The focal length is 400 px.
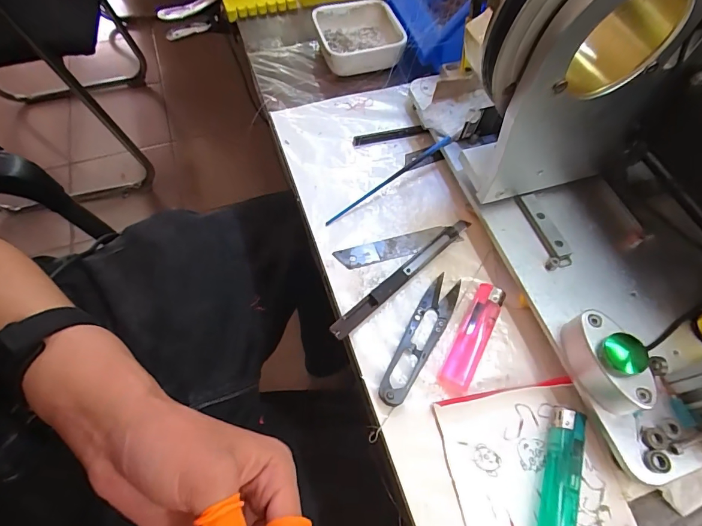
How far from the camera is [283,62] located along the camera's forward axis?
16.36 inches

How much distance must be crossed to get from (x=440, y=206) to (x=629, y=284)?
0.143 m

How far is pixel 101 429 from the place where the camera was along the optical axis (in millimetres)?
205

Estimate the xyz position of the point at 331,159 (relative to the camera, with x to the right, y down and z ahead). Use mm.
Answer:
(-17, -91, 350)

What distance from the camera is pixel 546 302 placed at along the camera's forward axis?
271 millimetres

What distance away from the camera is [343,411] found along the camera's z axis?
1.294ft

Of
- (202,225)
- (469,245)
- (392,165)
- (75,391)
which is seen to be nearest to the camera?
(75,391)

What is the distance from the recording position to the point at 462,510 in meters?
0.231

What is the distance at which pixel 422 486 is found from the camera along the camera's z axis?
0.233 meters

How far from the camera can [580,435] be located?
0.242m

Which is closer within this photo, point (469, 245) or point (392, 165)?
point (469, 245)

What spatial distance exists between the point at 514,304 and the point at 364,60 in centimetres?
26.0

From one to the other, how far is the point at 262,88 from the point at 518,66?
0.878 ft

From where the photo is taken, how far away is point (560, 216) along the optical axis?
30.0cm

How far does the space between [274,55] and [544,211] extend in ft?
1.043

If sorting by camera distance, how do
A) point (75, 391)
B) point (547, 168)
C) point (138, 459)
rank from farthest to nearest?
point (547, 168), point (75, 391), point (138, 459)

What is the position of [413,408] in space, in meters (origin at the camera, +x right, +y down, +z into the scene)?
(0.041, 0.094, 0.259)

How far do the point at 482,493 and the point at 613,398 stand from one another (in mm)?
97

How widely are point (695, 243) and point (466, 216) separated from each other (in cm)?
16.1

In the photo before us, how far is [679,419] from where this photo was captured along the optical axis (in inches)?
9.25

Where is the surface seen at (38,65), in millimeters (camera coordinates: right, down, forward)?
(-1086, -687, 1377)

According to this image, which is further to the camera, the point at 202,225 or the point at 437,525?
the point at 202,225

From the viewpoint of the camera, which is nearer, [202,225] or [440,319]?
[440,319]
